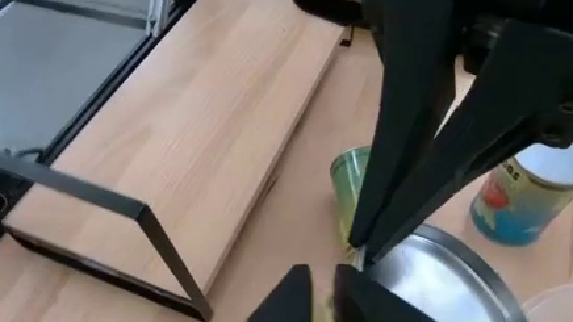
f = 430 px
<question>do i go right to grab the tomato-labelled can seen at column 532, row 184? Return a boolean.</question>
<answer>True</answer>
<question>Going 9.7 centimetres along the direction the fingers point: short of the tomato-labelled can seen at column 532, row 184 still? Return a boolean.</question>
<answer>True</answer>
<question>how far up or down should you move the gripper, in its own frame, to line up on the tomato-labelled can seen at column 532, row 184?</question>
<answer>3.5 centimetres down</answer>
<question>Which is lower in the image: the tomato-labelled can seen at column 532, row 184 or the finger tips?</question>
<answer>The finger tips</answer>
